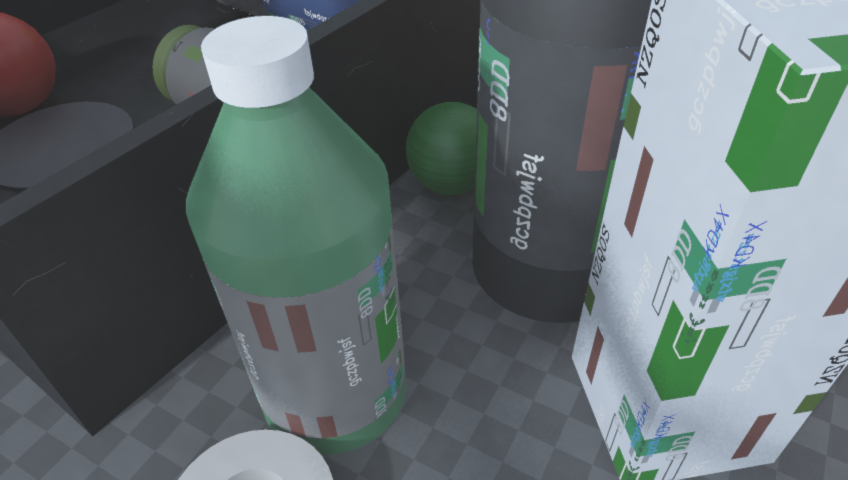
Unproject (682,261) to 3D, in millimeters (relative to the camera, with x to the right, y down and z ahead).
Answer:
(78, 6, 194)

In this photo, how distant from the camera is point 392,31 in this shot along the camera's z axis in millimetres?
355

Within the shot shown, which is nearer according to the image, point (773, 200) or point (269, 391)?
point (773, 200)

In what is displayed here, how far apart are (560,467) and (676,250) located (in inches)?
5.01

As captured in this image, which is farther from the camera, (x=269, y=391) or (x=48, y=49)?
(x=48, y=49)

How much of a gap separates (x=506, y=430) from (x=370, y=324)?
0.096 meters

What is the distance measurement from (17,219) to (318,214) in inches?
4.46

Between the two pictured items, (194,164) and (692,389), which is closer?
(692,389)

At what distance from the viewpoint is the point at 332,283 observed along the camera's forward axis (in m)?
0.212

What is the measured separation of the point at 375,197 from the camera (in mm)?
213

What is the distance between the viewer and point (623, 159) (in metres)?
0.227

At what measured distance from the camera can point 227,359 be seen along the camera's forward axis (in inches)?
12.78

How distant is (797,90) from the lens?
13.6cm

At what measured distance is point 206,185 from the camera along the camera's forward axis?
203 mm

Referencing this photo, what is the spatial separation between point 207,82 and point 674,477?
0.350 metres

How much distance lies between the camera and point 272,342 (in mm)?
230

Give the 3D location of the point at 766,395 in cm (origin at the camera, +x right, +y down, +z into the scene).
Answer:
(12.3, 5.6, 23.2)
